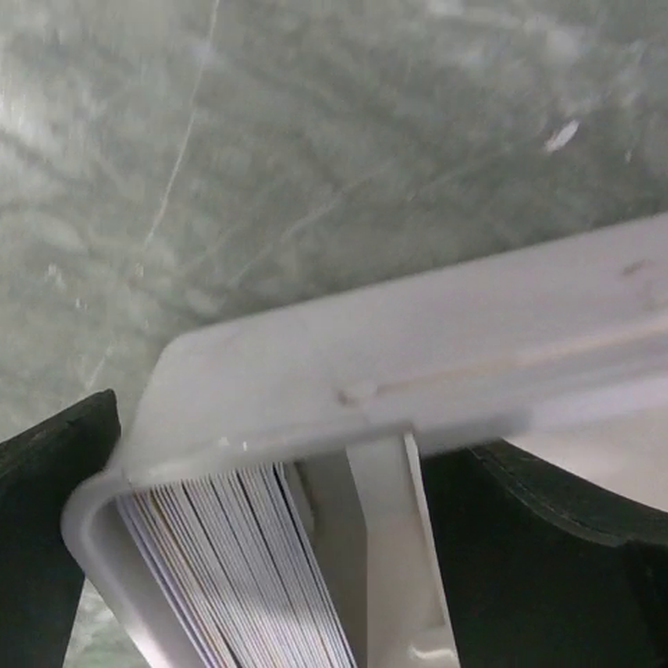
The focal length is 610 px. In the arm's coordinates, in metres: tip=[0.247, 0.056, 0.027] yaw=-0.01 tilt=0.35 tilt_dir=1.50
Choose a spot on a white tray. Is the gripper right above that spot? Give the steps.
White tray: at (521, 320)
Where the gripper would land: (264, 407)
Error right in the picture ≈ 0.053 m
Error up in the picture ≈ 0.032 m
Picture right, in the arm's axes = (cos(yaw), sin(yaw)) = (cos(-0.01), sin(-0.01)) = (1.000, -0.010)
Picture up, in the arm's axes = (-sin(yaw), cos(yaw)) = (0.010, 1.000)
Move = error right × picture right + error up × picture up = 0.053 × (1.000, -0.010) + 0.032 × (0.010, 1.000) = (0.053, 0.031) m
New position = tip + move = (0.247, 0.056) + (0.053, 0.031) = (0.300, 0.087) m
Distance to move = √(0.053² + 0.031²) = 0.061 m
Lined up (within 0.02 m)? 0.061 ≥ 0.02, so no
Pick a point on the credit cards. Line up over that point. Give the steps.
Credit cards: at (230, 569)
Where the gripper would land: (264, 407)
Error right in the picture ≈ -0.007 m
Error up in the picture ≈ -0.013 m
Picture right, in the arm's axes = (cos(yaw), sin(yaw)) = (cos(-0.01), sin(-0.01)) = (1.000, -0.010)
Picture up, in the arm's axes = (-sin(yaw), cos(yaw)) = (0.010, 1.000)
Move = error right × picture right + error up × picture up = -0.007 × (1.000, -0.010) + (-0.013) × (0.010, 1.000) = (-0.007, -0.013) m
New position = tip + move = (0.247, 0.056) + (-0.007, -0.013) = (0.240, 0.043) m
Distance to move = √((-0.007)² + (-0.013)²) = 0.015 m
Lined up before the move (within 0.02 m)? 0.015 < 0.02, so yes
